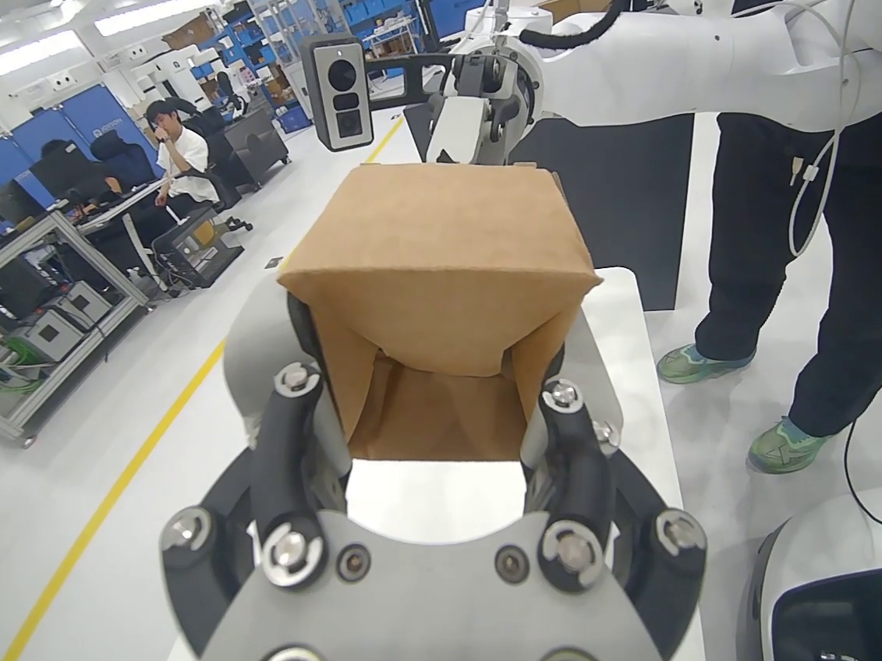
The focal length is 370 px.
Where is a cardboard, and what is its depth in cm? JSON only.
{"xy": [444, 284], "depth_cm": 9.7}
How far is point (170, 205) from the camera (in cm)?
274.8
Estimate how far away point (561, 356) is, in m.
0.099
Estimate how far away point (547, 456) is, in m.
0.083
